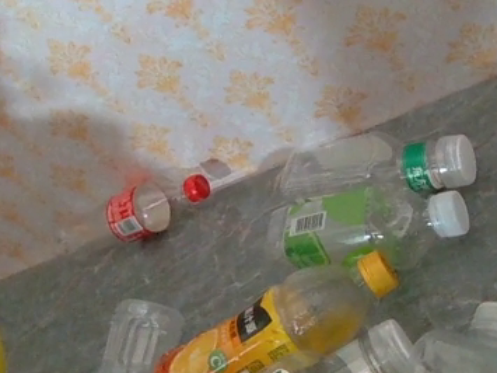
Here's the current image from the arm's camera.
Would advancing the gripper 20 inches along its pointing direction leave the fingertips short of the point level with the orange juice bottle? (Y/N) N.
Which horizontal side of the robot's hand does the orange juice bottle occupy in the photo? right
